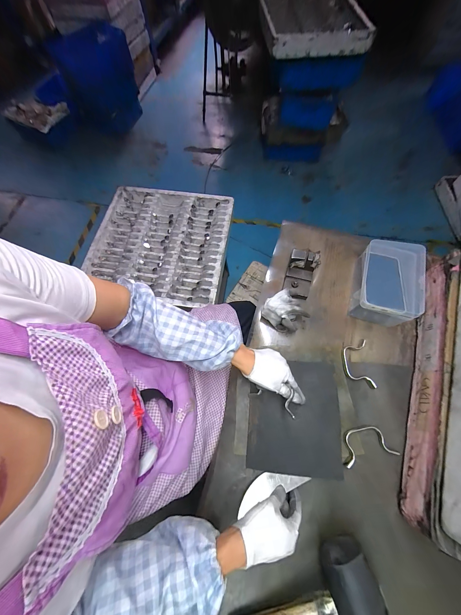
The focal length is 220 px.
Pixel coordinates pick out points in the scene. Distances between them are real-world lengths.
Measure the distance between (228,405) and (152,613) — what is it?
0.274 meters

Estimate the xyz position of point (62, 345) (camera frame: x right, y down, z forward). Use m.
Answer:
(-0.179, 0.041, 0.229)

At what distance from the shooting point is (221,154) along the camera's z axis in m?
1.944

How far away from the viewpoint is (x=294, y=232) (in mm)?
611

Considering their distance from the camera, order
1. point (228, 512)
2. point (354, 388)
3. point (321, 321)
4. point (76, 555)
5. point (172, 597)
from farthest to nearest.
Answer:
point (321, 321) → point (354, 388) → point (228, 512) → point (172, 597) → point (76, 555)

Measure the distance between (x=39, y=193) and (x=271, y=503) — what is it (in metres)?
2.586

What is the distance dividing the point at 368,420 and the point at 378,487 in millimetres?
111

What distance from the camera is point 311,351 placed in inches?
19.17

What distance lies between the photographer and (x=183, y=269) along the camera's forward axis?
2.885 ft

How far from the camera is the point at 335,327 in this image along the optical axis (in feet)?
1.679

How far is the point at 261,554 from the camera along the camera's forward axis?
0.299 metres

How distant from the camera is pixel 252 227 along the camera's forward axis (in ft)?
5.174

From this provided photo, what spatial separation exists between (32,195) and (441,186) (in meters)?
3.419

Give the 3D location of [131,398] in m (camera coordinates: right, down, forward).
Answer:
(-0.138, 0.127, 0.301)

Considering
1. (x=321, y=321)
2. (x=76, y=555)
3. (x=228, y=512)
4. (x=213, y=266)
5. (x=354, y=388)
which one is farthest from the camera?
(x=213, y=266)

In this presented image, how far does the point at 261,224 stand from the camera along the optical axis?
5.338ft

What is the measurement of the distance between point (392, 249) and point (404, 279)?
2.95 inches

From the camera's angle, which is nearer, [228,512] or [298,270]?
[228,512]

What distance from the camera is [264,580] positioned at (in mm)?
365

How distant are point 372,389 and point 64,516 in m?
0.516

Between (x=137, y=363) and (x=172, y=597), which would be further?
(x=137, y=363)

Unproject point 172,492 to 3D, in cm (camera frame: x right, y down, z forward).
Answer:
(-11.1, 35.5, 41.3)

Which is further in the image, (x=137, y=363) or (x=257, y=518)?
(x=137, y=363)
